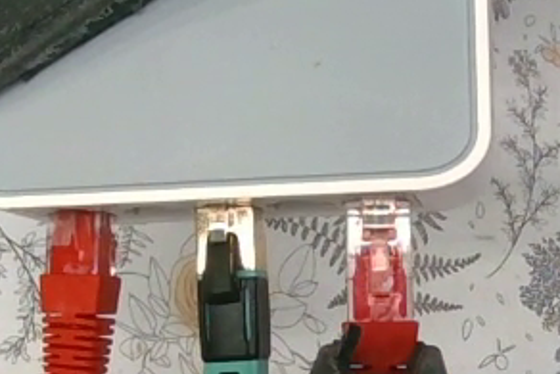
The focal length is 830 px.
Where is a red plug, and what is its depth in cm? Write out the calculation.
Location: (79, 282)
Edge pixels: (45, 361), (108, 361)
Size in pixels = 108 - 45 = 63 px
Physical size ≈ 1.2 cm
Depth = focal length · physical size / size in pixels = 830 · 1.2 / 63 = 15.8 cm
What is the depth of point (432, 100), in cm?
14.5
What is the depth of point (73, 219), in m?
0.161
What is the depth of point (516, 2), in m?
0.446
